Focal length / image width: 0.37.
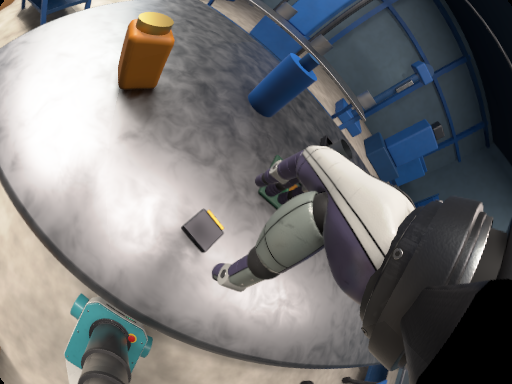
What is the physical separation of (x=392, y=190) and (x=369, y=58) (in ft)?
25.114

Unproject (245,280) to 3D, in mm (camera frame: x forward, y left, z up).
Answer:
(109, 6, -54)

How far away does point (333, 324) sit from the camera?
417 millimetres

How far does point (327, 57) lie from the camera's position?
5.318m

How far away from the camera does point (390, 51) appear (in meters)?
4.117

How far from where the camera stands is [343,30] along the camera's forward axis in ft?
13.807

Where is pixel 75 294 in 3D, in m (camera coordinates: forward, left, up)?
(0.560, 0.930, -0.528)

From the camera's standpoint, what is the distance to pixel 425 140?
3491mm

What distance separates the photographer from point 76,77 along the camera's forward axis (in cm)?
20.8

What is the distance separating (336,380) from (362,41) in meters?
8.445

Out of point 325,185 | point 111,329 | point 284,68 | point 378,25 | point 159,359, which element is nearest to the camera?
point 325,185

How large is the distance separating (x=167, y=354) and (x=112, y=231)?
106.4 cm

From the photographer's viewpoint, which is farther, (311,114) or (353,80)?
(353,80)

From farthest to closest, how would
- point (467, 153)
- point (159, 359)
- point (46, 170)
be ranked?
point (467, 153) → point (159, 359) → point (46, 170)

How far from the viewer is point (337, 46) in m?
4.866

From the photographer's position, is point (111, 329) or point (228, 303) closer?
point (228, 303)

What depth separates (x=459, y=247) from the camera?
0.024 m

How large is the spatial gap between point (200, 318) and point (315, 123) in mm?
782

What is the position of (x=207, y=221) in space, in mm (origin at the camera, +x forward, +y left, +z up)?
(296, 78, -47)

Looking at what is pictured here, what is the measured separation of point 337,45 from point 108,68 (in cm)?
737.1

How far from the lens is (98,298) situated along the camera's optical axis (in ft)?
1.848

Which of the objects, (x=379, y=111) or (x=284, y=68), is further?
(x=379, y=111)
